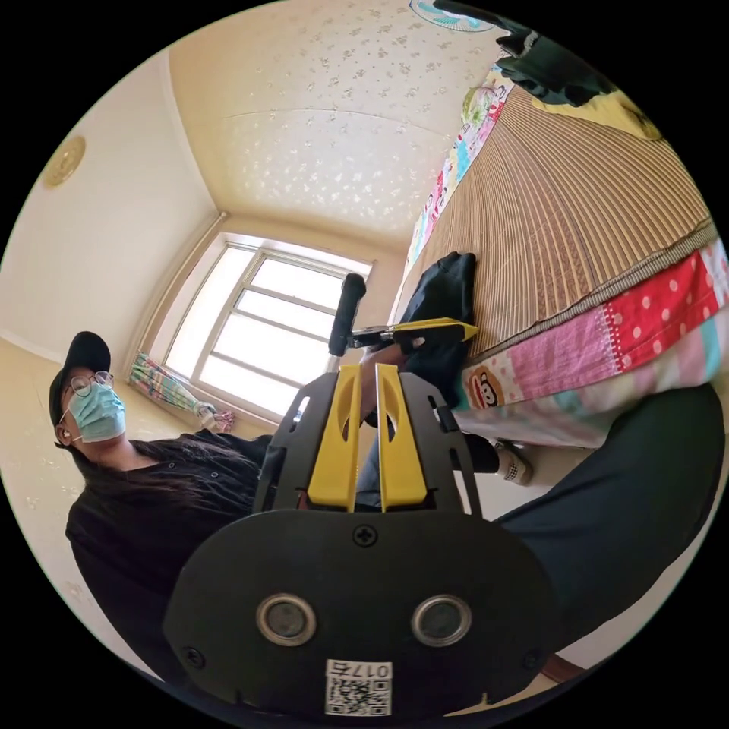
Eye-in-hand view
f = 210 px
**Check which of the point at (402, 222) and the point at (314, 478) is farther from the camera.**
point at (402, 222)

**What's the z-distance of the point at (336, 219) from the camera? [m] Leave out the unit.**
1.54

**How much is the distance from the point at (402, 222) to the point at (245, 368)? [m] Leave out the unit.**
1.74

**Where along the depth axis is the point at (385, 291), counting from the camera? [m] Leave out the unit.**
1.64

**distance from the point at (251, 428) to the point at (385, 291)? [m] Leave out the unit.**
1.50

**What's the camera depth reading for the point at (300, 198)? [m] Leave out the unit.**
1.37

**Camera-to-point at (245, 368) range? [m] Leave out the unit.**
1.63

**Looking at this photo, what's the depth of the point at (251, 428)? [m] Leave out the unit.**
1.46

